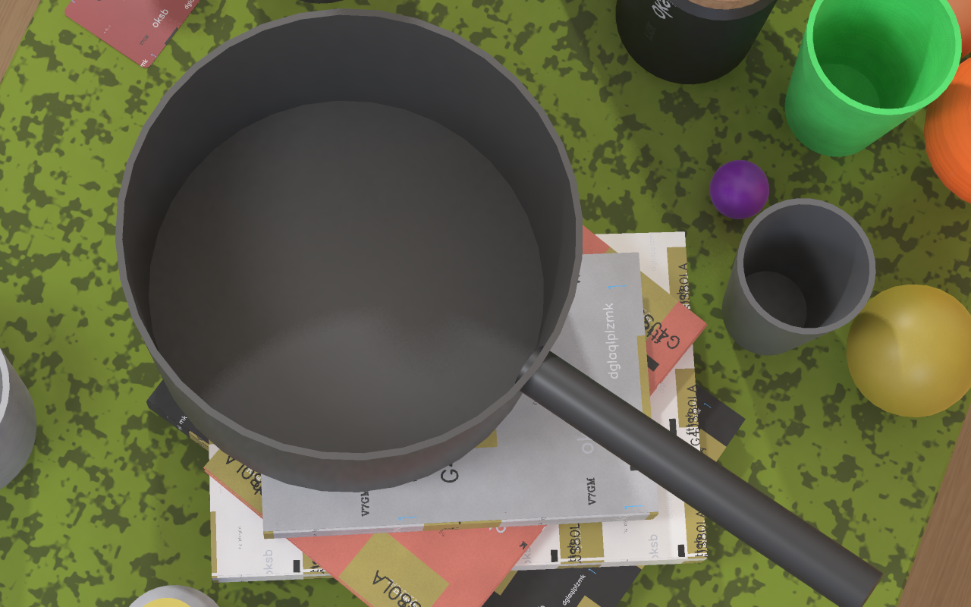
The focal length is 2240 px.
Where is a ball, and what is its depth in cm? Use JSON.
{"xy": [739, 189], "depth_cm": 114.0}
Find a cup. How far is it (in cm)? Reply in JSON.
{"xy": [868, 70], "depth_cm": 118.0}
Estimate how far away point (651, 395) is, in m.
1.10
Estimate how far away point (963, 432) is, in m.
1.83
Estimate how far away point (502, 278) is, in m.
1.07
